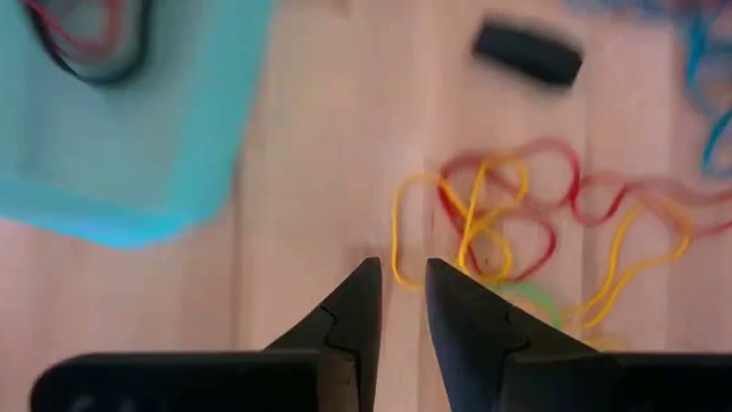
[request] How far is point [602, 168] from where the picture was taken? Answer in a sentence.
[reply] In camera coordinates, point [602, 168] has a depth of 7.9 inches.
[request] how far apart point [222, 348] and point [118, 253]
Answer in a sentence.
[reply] The direct distance between point [222, 348] and point [118, 253] works out to 3.0 inches.
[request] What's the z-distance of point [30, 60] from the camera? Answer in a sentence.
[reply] The distance between the lens and point [30, 60] is 8.0 inches.
